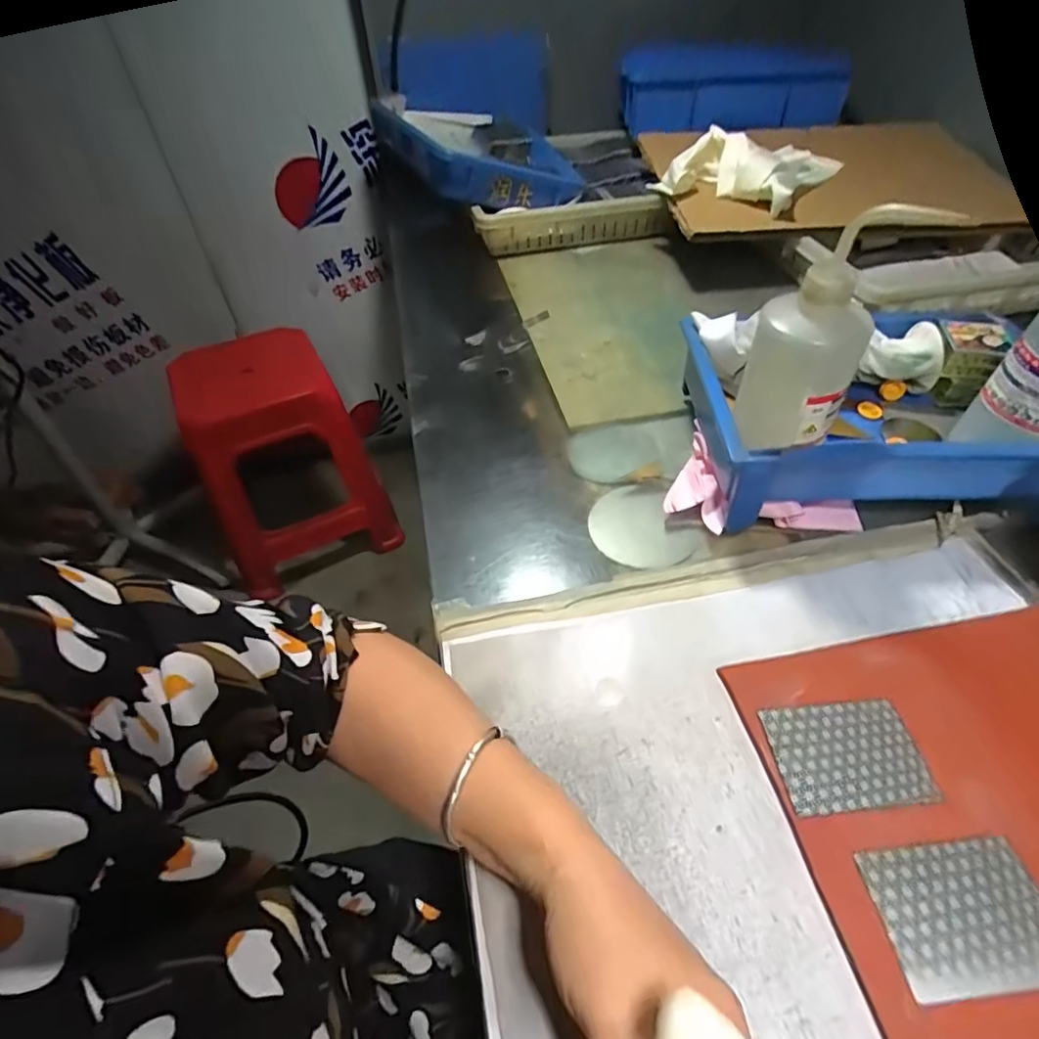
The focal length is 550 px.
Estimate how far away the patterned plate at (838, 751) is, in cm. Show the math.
Edge pixels: (758, 711), (939, 798)
Physical size ≈ 12.1 cm
Size in pixels = √((939 − 758)² + (798 − 711)²) = 201 px
Depth = focal length × physical size / size in pixels = 550 × 12.1 / 201 = 33.1 cm
